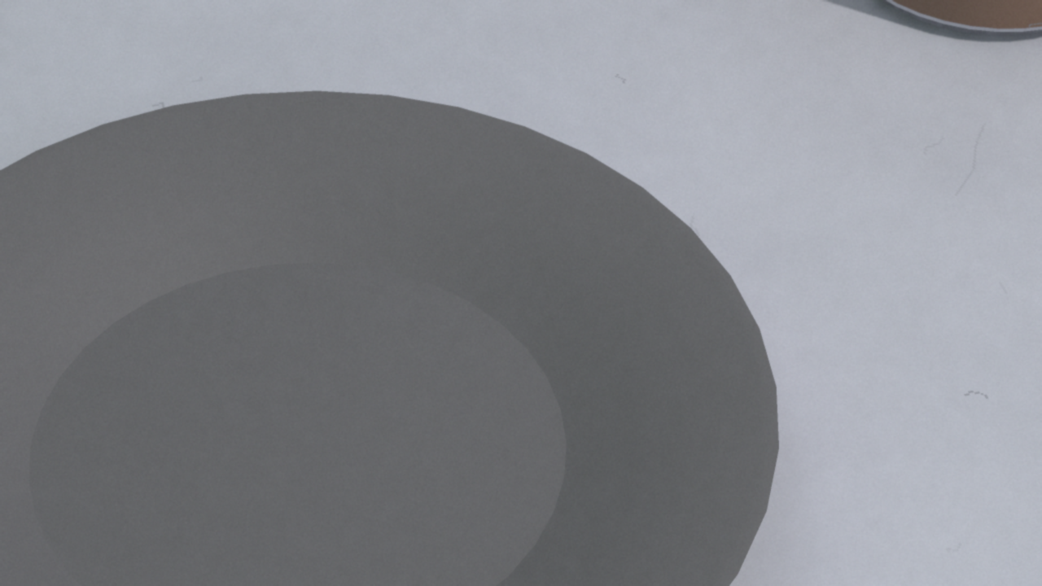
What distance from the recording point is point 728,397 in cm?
39.8

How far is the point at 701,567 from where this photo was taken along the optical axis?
1.200 feet

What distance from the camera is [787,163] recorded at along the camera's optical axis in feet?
1.567

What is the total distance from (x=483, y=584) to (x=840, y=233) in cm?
13.1

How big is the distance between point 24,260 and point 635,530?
142mm

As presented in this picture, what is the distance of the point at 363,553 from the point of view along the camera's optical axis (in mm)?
384

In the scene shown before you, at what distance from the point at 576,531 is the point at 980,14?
0.644 ft

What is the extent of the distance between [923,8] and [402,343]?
173mm

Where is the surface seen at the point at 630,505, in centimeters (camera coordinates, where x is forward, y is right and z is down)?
(38.6, 2.1, 4.0)

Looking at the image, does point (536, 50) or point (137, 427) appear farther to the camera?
point (536, 50)

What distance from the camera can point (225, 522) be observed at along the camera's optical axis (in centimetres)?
38.8

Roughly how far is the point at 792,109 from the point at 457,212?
9.6 centimetres

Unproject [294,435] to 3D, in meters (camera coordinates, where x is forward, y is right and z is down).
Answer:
(0.405, -0.045, 0.028)

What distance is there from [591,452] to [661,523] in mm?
28

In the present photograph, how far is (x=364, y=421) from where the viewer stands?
1.340ft

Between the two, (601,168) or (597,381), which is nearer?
(597,381)

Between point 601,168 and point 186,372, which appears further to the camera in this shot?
point 601,168

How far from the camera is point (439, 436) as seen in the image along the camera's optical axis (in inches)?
15.99

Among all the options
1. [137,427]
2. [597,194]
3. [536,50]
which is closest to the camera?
[137,427]

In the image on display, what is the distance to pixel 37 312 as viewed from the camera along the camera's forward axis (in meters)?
0.421

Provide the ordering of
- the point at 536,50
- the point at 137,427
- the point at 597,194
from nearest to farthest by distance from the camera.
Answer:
the point at 137,427
the point at 597,194
the point at 536,50

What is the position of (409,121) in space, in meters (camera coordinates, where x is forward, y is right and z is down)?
(0.455, -0.025, -0.038)

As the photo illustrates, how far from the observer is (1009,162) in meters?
0.480
